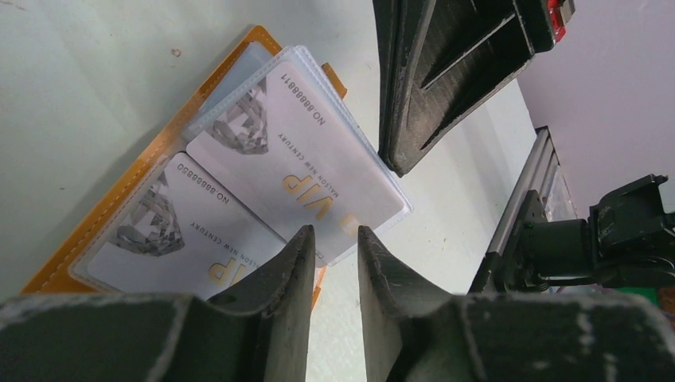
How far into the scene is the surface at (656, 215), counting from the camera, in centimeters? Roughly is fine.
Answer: Roughly 30cm from the viewpoint.
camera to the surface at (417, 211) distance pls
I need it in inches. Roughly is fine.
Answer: I'd estimate 11in.
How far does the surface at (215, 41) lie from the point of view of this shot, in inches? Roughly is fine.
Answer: The camera is 7in from the surface at (215, 41).
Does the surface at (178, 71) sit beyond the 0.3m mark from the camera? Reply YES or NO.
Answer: NO
